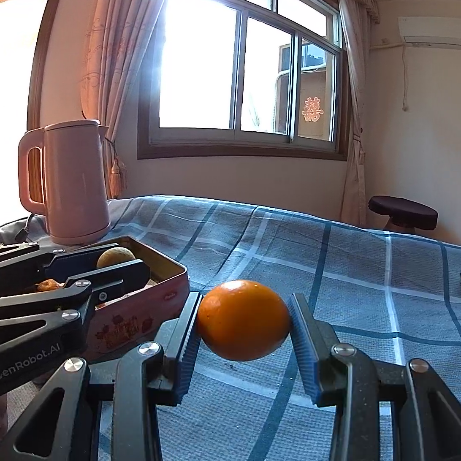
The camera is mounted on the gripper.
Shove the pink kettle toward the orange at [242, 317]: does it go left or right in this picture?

Right

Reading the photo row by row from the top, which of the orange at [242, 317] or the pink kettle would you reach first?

The pink kettle

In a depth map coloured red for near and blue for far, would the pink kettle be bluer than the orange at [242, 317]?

Yes

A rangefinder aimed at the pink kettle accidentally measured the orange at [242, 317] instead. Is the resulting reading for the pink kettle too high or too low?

Too low

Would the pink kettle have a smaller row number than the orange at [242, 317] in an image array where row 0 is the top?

Yes

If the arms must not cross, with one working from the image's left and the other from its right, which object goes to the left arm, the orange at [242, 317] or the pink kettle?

The pink kettle

